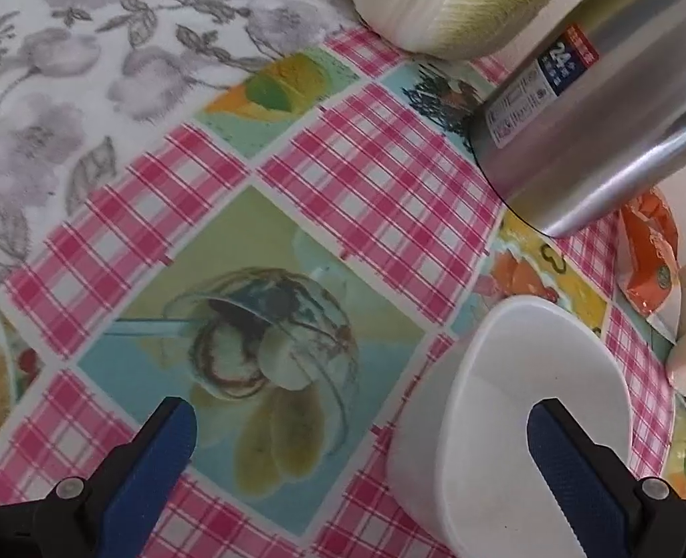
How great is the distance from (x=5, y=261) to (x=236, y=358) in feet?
0.377

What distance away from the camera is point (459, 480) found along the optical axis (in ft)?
0.573

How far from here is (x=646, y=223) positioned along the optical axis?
0.911 feet

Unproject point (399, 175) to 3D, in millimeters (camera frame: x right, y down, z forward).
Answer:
(32, -59, 228)

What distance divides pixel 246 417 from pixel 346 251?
0.091 m

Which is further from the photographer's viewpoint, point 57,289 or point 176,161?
point 176,161

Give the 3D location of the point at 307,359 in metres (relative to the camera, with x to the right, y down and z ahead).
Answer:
(-0.015, 0.034, 0.172)

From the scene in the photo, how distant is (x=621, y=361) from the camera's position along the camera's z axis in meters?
0.250

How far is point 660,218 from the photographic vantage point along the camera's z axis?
29.5cm

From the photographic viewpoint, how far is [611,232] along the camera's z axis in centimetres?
31.2

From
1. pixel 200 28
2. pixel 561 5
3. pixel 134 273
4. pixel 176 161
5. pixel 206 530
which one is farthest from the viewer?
pixel 561 5

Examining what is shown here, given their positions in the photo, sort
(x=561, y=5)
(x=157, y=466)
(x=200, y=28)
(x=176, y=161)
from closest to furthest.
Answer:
(x=157, y=466) → (x=176, y=161) → (x=200, y=28) → (x=561, y=5)

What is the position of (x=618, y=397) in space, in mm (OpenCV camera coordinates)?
(127, 55, 154)

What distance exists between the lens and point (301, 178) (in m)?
0.204

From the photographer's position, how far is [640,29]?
143 mm

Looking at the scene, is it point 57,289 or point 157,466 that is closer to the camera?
point 157,466

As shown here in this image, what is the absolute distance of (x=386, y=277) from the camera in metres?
0.202

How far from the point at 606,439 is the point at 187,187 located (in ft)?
0.755

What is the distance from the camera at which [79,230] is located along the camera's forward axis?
153 mm

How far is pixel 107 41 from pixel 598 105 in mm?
294

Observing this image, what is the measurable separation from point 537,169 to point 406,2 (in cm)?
13.9

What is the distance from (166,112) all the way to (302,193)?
0.087m

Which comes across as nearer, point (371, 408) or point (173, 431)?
point (173, 431)
